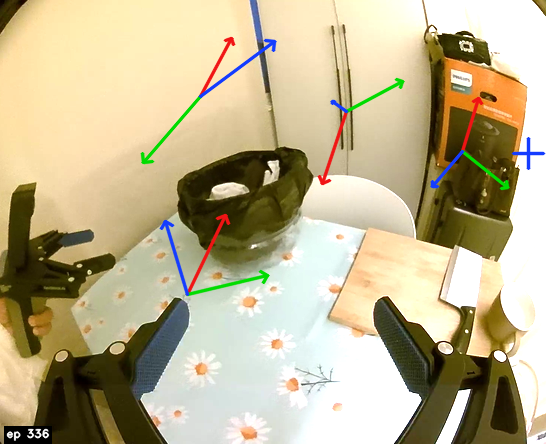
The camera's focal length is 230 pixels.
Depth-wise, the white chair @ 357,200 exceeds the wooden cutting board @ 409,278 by 0.210 meters.
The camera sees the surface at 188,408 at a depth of 0.243 meters.
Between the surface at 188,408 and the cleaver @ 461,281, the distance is 0.522 meters.
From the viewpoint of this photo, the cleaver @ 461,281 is 0.316 meters away.
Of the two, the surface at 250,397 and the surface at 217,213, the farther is the surface at 217,213.
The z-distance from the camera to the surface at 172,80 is 0.637 meters.
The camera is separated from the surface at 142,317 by 0.396 meters.
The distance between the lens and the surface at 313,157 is 1.480 meters.
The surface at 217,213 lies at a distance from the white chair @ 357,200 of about 0.377 meters.
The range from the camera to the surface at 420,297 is 0.325 meters.
